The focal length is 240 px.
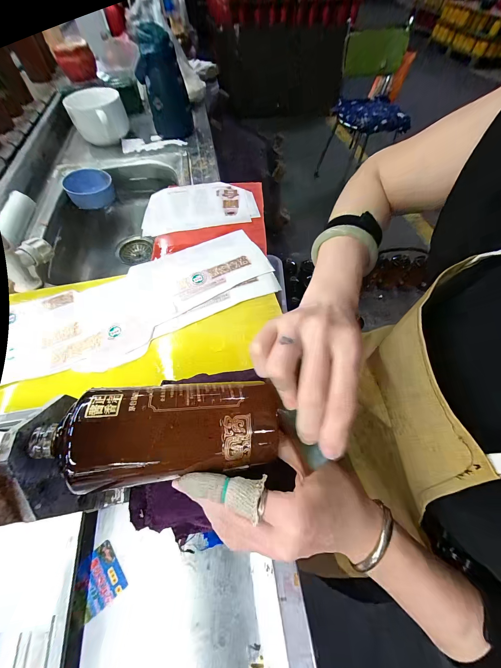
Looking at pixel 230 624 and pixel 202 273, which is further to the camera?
pixel 202 273

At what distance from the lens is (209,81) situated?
1261 millimetres

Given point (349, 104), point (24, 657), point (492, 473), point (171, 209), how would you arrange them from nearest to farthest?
1. point (492, 473)
2. point (24, 657)
3. point (171, 209)
4. point (349, 104)

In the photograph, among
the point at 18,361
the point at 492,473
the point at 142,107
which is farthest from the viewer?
the point at 142,107

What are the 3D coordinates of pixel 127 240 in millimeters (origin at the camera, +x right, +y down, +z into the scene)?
(-312, -235, 610)

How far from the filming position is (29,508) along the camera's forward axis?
0.600ft

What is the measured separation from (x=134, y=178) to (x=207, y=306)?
1.781ft

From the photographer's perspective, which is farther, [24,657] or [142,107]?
[142,107]

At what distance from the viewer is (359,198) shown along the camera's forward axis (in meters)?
0.307

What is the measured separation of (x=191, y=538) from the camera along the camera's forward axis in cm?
24.7

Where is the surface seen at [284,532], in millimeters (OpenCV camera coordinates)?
(25, 142, 173)

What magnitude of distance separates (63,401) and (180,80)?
0.806m

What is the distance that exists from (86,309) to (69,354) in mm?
76

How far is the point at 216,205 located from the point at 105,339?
1.162 ft

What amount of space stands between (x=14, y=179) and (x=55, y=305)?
0.404 metres

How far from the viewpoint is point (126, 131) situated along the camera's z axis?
694mm

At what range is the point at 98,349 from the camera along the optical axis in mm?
353

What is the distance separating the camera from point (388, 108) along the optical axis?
168.2 cm

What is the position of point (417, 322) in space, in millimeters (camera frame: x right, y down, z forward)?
(129, -9, 186)

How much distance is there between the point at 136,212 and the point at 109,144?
218mm

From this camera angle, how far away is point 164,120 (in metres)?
0.682

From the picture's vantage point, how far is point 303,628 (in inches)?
8.35

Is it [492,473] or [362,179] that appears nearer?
[492,473]
